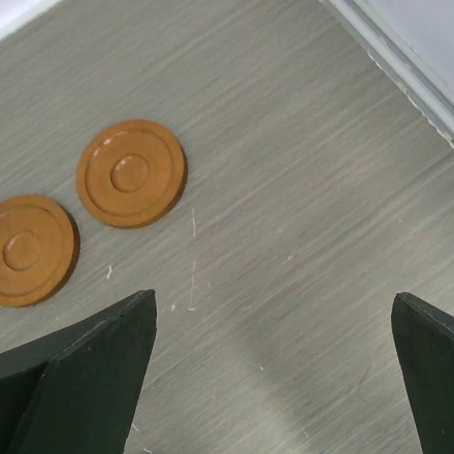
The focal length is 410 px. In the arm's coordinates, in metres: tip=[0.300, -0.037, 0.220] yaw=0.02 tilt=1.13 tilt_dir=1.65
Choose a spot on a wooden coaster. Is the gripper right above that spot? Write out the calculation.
Wooden coaster: pixel (133, 167)
Spot straight below the gripper: (305, 332)
Gap right in the image: about -0.162 m
Gap up in the image: about 0.156 m
Image right, in the arm's axes = (cos(yaw), sin(yaw)) = (cos(0.02), sin(0.02)) = (1.000, 0.020)
Image up, in the arm's axes = (-sin(yaw), cos(yaw)) = (-0.020, 1.000)
Move = gap right * image right + gap up * image up = -0.162 * (1.000, 0.020) + 0.156 * (-0.020, 1.000) = (-0.165, 0.153) m
Goal = tip + move = (0.300, -0.037) + (-0.165, 0.153) = (0.135, 0.116) m
Length of the move = sqrt((-0.165)^2 + 0.153^2) = 0.225 m
Lined up (within 0.02 m)? 0.225 >= 0.02, so no
